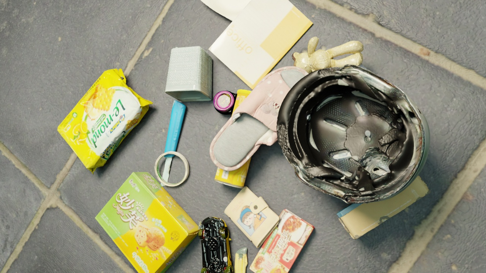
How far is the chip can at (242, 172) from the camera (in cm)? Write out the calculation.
Opposite edges: (250, 90), (226, 185)
Actual span across the line of sight ≈ 21.9 cm
Apparent span = sqrt((250 - 226)^2 + (185 - 90)^2) = 98 px
Focal length ≈ 350 px
Distance = focal length * actual span / apparent span = 350 * 21.9 / 98 = 78.2 cm
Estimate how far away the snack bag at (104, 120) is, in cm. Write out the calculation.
Opposite edges: (132, 88), (76, 155)
Actual span across the line of sight ≈ 22.6 cm
Apparent span = sqrt((132 - 76)^2 + (155 - 88)^2) = 87 px
Distance = focal length * actual span / apparent span = 350 * 22.6 / 87 = 90.9 cm
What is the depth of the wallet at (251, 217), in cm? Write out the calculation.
Opposite edges: (235, 196), (269, 233)
Actual span across the line of sight ≈ 11.3 cm
Apparent span = sqrt((269 - 235)^2 + (233 - 196)^2) = 50 px
Distance = focal length * actual span / apparent span = 350 * 11.3 / 50 = 79.1 cm
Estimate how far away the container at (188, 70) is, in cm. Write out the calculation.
Opposite edges: (188, 46), (188, 101)
Actual span across the line of sight ≈ 13.1 cm
Apparent span = 101 - 46 = 55 px
Distance = focal length * actual span / apparent span = 350 * 13.1 / 55 = 83.4 cm
